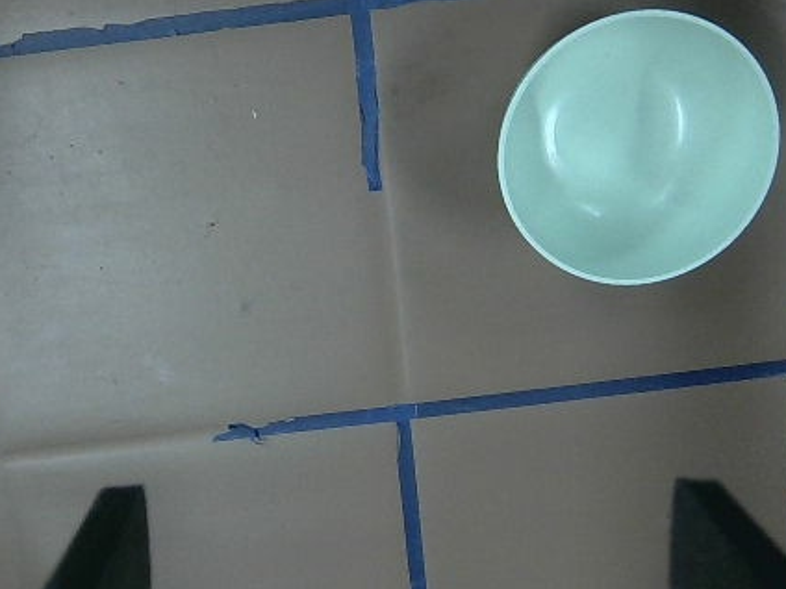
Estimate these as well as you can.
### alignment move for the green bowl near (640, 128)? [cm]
14.6 cm right; 6.4 cm up

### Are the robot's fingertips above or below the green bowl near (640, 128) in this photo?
below

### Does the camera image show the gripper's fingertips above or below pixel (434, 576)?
above

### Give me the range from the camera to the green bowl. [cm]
45.8 cm

